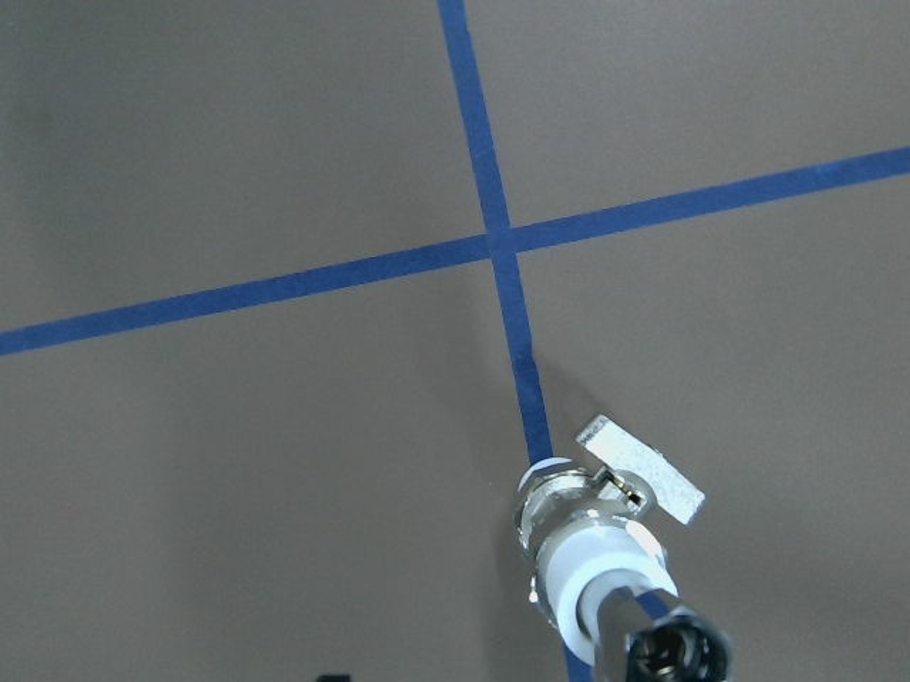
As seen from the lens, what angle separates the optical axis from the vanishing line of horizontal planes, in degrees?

83 degrees.

